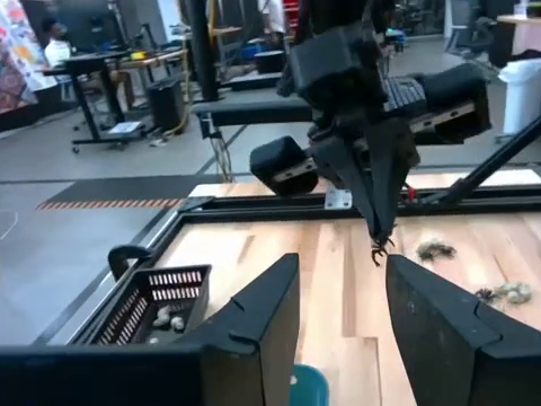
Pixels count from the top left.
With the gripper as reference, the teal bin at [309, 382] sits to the left.
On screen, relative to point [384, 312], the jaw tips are higher.
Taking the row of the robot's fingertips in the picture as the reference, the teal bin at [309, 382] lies below it.
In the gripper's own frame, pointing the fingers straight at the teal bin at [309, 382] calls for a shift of 0.012 m to the left and 0.215 m down.
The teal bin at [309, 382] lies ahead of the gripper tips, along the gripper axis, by 0.166 m.
